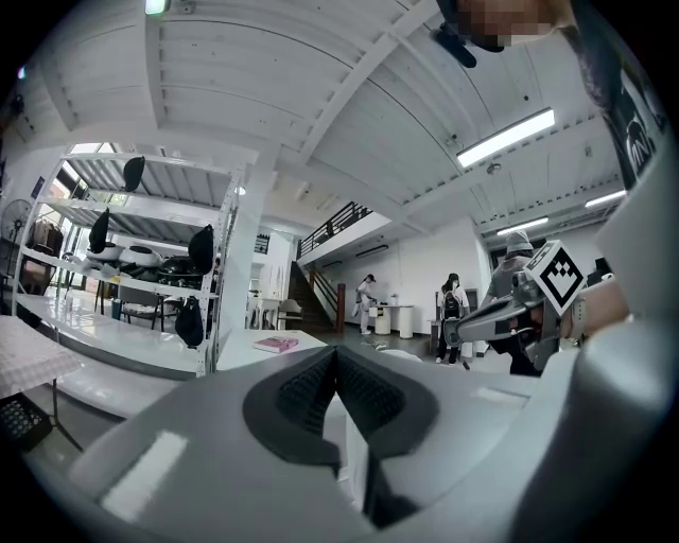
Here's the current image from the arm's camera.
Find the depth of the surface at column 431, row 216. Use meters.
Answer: 3.15 meters
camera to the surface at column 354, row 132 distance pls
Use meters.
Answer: 1.54 meters
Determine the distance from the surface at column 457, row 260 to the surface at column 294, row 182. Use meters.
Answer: 6.28 meters
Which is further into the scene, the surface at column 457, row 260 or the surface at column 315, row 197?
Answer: The surface at column 315, row 197
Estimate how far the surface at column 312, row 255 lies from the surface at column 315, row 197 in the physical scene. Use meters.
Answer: 2.77 meters
